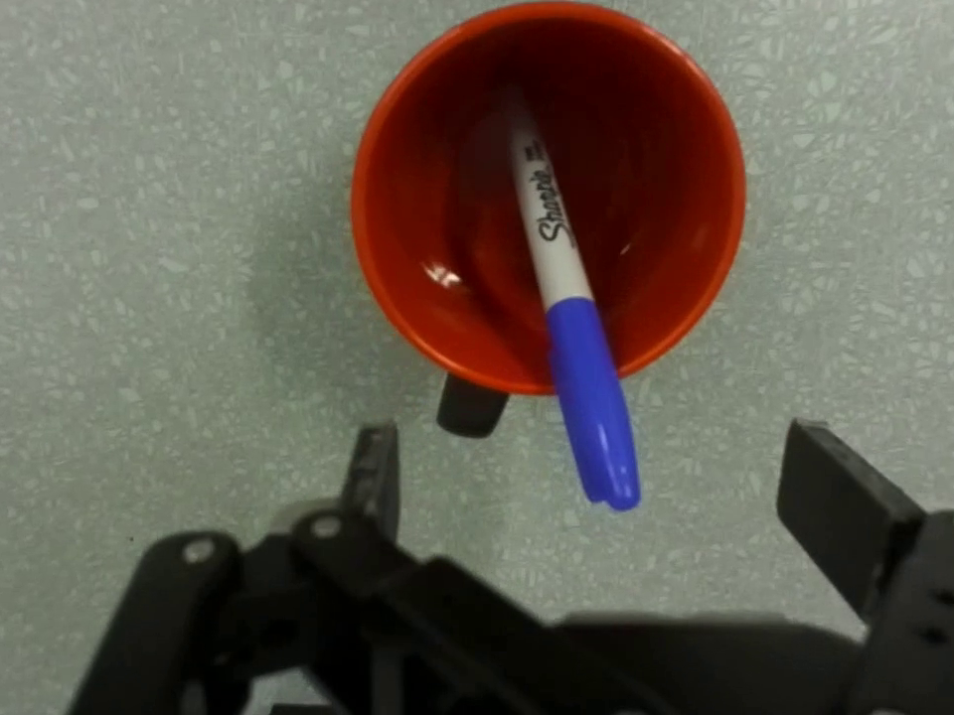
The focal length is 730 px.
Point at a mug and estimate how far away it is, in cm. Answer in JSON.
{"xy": [427, 239], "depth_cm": 22.5}
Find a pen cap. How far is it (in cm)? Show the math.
Location: (591, 396)
Edges: (566, 300), (618, 509)
Apparent span = √((618 − 566)² + (509 − 300)²) = 215 px
Actual span ≈ 5.1 cm
Depth = focal length × actual span / apparent span = 730 × 5.1 / 215 = 17.3 cm
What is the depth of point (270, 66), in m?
0.241
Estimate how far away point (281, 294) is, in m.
0.268
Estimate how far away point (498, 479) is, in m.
0.286
